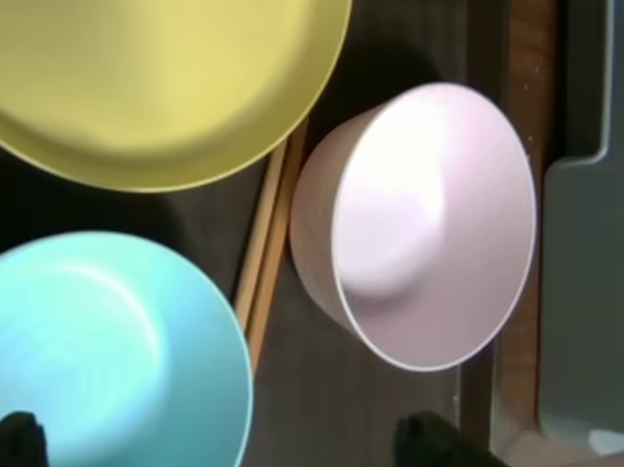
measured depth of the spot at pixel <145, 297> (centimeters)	24.3
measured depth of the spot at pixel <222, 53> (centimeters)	26.3
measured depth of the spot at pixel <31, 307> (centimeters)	22.5
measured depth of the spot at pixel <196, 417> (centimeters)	24.5
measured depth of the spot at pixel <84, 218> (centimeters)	23.7
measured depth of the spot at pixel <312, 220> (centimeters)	26.7
